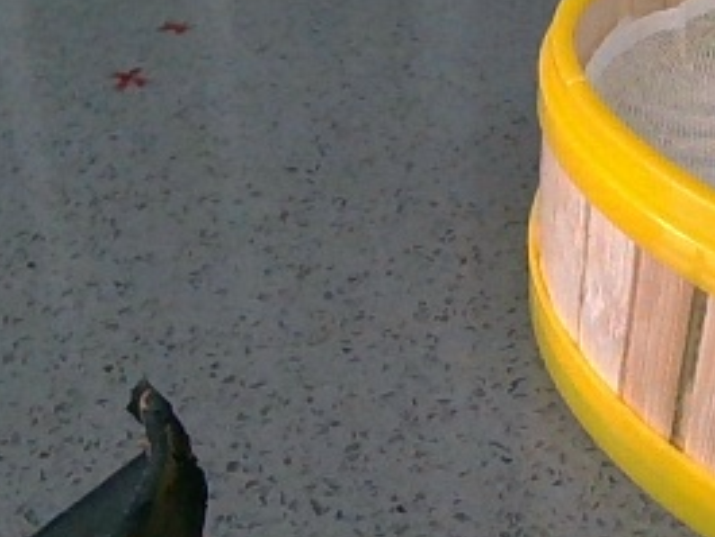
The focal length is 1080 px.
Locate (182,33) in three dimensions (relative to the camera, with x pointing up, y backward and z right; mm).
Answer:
(89, -425, -65)

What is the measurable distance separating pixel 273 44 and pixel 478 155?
0.385ft

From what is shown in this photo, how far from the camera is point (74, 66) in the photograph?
40.0 cm

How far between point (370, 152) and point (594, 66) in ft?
0.303

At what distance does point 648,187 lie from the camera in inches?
7.14

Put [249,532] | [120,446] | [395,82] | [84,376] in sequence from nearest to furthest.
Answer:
[249,532] → [120,446] → [84,376] → [395,82]

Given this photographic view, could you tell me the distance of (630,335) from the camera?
19.7 cm

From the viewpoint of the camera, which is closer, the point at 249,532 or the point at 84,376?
the point at 249,532

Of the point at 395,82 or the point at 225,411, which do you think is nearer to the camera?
the point at 225,411

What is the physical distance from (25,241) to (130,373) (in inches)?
2.72

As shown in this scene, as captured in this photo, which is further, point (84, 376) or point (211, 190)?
point (211, 190)

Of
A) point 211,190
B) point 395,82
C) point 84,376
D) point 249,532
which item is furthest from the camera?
point 395,82

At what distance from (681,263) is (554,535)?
59 mm

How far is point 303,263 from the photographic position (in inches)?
11.18

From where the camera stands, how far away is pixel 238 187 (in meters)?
0.319

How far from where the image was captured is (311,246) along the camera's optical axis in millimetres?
290

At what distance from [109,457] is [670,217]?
12.3 cm

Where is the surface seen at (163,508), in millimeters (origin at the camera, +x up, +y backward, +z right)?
(-20, -93, -15)

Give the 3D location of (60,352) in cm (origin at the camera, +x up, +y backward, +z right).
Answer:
(-1.9, -25.8, -6.5)

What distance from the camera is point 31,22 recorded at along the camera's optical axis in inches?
17.21

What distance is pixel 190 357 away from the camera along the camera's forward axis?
0.253m

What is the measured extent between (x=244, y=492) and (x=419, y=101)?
184 mm

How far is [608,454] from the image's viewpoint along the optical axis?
0.215 m
